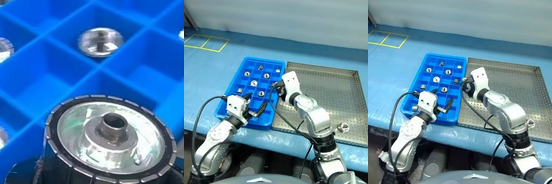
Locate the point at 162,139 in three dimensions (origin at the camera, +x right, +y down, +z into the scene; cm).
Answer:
(2.0, 1.4, 9.2)

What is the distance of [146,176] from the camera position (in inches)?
3.05

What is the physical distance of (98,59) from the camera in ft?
0.80

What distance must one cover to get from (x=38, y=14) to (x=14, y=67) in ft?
0.27

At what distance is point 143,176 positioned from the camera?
0.253ft

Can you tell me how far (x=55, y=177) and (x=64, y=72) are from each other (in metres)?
0.16

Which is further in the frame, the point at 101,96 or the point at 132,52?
the point at 132,52

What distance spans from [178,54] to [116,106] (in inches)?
5.82

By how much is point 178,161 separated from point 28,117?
116mm

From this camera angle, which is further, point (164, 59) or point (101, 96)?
point (164, 59)

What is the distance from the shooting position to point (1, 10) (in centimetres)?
25.5

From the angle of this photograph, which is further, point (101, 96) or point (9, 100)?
point (9, 100)

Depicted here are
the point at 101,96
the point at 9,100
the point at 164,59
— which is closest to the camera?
the point at 101,96

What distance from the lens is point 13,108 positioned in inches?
7.72

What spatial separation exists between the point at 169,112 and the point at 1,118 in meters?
0.11

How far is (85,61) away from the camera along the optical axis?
0.725 ft

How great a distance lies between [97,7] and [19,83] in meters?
0.09

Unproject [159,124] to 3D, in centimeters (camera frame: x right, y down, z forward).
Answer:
(2.0, 1.0, 9.8)

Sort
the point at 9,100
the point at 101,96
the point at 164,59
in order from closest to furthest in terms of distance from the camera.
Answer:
the point at 101,96, the point at 9,100, the point at 164,59

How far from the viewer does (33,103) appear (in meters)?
0.23

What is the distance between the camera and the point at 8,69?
0.22 metres

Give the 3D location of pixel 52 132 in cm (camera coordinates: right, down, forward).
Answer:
(-1.1, 1.1, 8.5)

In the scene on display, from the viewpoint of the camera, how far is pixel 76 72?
0.760 ft
